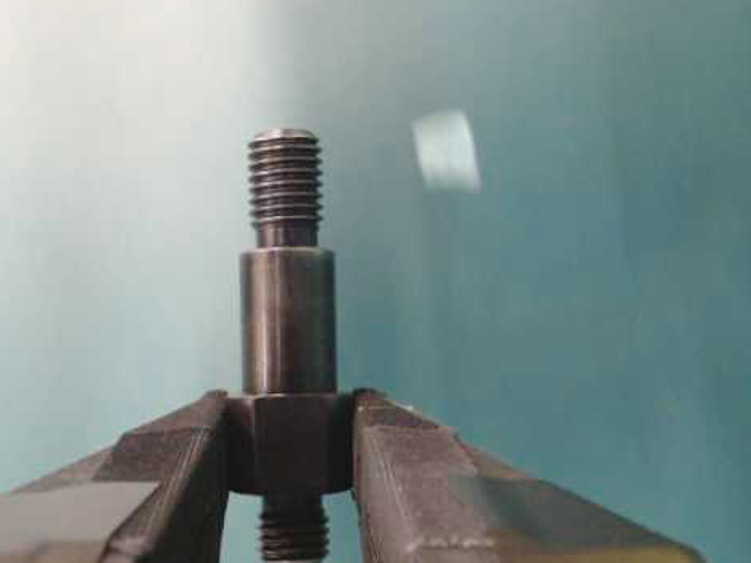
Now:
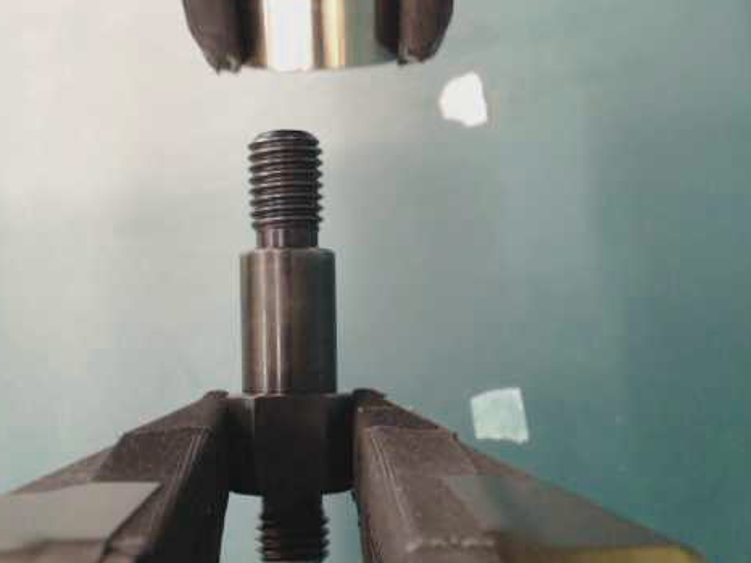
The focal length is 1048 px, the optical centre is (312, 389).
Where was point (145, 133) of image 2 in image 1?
out of view
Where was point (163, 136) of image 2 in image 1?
out of view
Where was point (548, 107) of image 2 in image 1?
out of view
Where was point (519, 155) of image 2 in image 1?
out of view
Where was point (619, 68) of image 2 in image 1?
out of view
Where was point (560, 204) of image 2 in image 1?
out of view
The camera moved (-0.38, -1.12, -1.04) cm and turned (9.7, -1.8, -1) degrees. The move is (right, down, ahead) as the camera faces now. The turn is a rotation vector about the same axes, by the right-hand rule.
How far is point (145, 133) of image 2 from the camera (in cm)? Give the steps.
Same point in image 1: out of view, so can't triangulate
Estimated depth: about 27.9 cm
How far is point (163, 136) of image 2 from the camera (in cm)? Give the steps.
Same point in image 1: out of view, so can't triangulate
Estimated depth: about 27.8 cm
